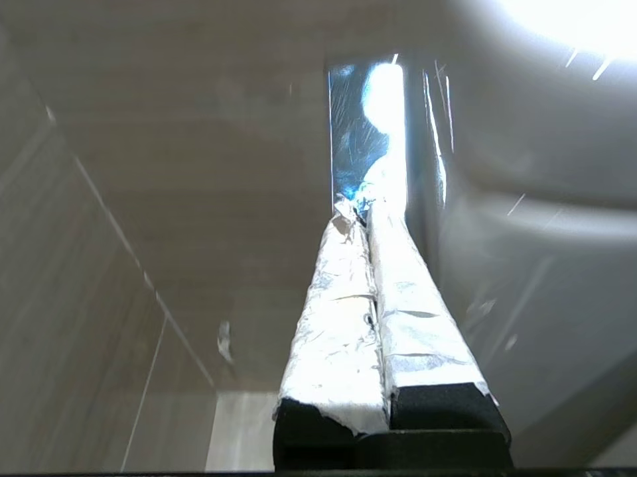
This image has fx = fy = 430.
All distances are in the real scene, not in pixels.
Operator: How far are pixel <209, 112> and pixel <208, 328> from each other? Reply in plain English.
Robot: distance from pixel <209, 112> to pixel <208, 328> is roughly 36.0 centimetres
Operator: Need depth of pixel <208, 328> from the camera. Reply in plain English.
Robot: Pixel <208, 328> sits 62.3 centimetres from the camera.
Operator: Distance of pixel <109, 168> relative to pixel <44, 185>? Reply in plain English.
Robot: The estimated distance from pixel <109, 168> to pixel <44, 185> is 5.7 centimetres.
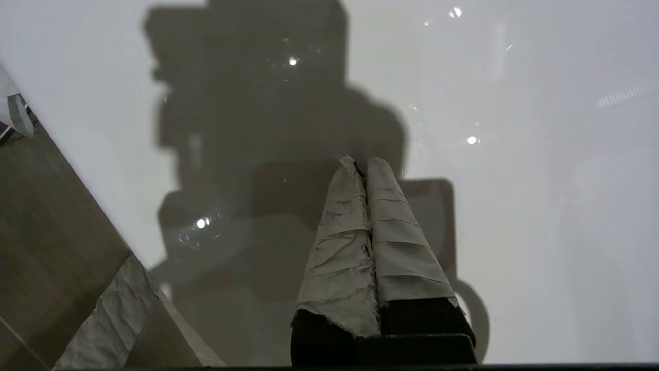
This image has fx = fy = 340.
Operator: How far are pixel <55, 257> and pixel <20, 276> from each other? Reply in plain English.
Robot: distance from pixel <55, 257> to pixel <20, 276> is roughly 6.8 centimetres
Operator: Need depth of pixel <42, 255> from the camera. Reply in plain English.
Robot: Pixel <42, 255> sits 49.2 centimetres from the camera.
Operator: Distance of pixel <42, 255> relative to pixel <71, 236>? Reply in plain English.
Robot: The estimated distance from pixel <42, 255> to pixel <71, 236> is 7.1 centimetres.
